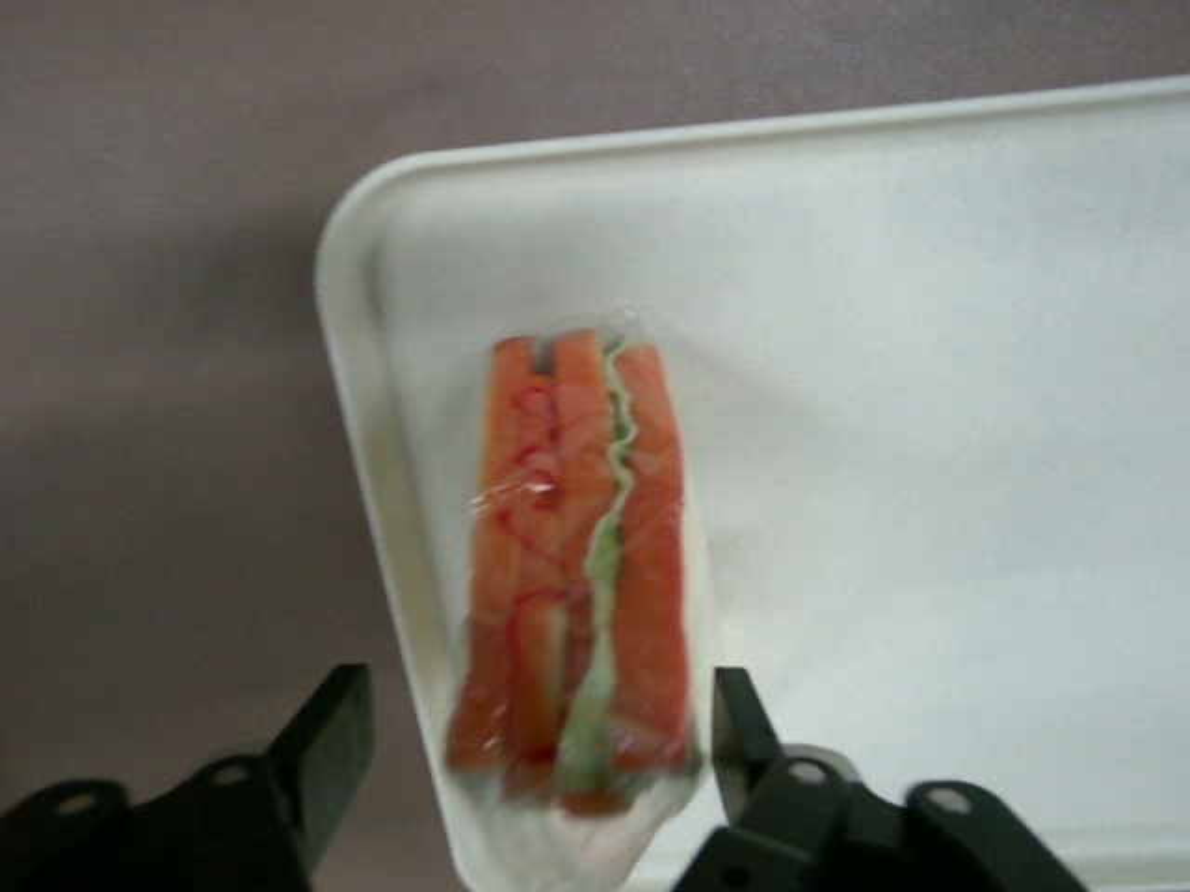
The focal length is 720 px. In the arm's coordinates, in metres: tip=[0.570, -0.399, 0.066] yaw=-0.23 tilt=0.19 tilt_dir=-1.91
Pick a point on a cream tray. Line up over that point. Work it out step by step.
Cream tray: at (930, 370)
Going straight down, the gripper lands at: (546, 686)
Offset right in the image ≈ 0.103 m
Offset up in the image ≈ 0.058 m
Image right, in the arm's axes = (cos(yaw), sin(yaw)) = (cos(-0.23), sin(-0.23)) = (0.974, -0.228)
Image up, in the arm's axes = (-sin(yaw), cos(yaw)) = (0.228, 0.974)
Move = offset right × image right + offset up × image up = 0.103 × (0.974, -0.228) + 0.058 × (0.228, 0.974) = (0.114, 0.033) m
Goal = tip + move = (0.570, -0.399) + (0.114, 0.033) = (0.684, -0.366) m
Distance to move = √(0.114² + 0.033²) = 0.119 m
Lined up before moving (within 0.02 m)? 0.119 ≥ 0.02, so no
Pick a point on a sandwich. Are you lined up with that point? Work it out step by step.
Sandwich: at (577, 597)
Going straight down, the gripper lands at: (546, 686)
Offset right in the image ≈ 0.009 m
Offset up in the image ≈ 0.033 m
Image right, in the arm's axes = (cos(yaw), sin(yaw)) = (cos(-0.23), sin(-0.23)) = (0.974, -0.228)
Image up, in the arm's axes = (-sin(yaw), cos(yaw)) = (0.228, 0.974)
Move = offset right × image right + offset up × image up = 0.009 × (0.974, -0.228) + 0.033 × (0.228, 0.974) = (0.016, 0.030) m
Goal = tip + move = (0.570, -0.399) + (0.016, 0.030) = (0.586, -0.369) m
Distance to move = √(0.016² + 0.030²) = 0.034 m
Lined up (within 0.02 m)? 0.034 ≥ 0.02, so no
